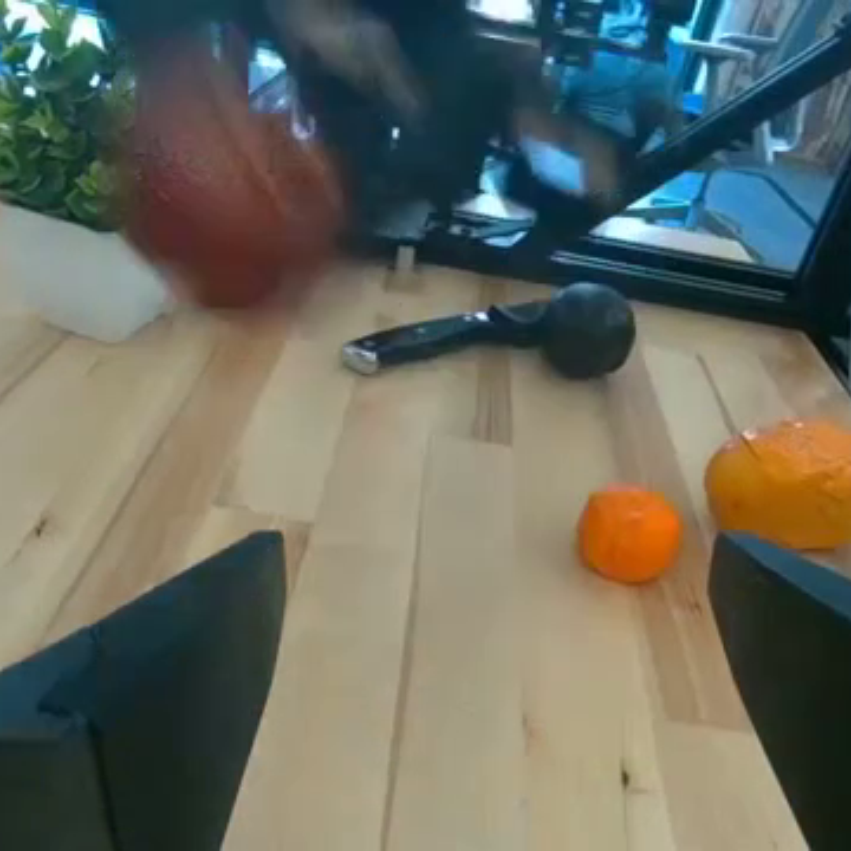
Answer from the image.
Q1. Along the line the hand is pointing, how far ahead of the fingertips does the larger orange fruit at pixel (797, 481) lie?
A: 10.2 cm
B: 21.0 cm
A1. B

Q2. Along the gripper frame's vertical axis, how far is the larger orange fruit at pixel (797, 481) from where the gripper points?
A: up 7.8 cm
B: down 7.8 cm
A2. B

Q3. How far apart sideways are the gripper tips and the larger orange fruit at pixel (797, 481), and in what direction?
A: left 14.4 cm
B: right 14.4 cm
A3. B

